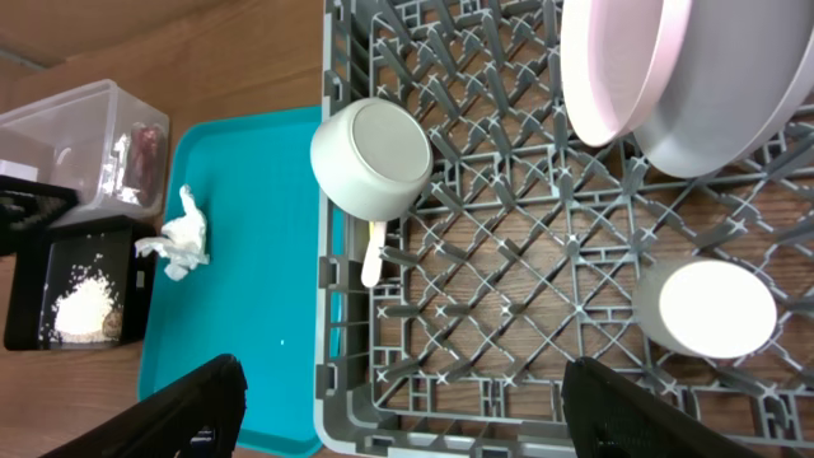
In the wrist image, what vertical offset does the white dish at [623, 33] have from the end effector's pointing axis?
Up by 76 mm

Does the white dish at [623, 33] lie left or right of the jaws?
Right

Estimate the camera's range to the large grey plastic dishwasher rack at [538, 224].
395 mm

is the large grey plastic dishwasher rack at [538, 224] on the gripper's right side
Yes

How far ahead of the fingertips, along the gripper's axis, is the white dish at [623, 33]?
287 mm

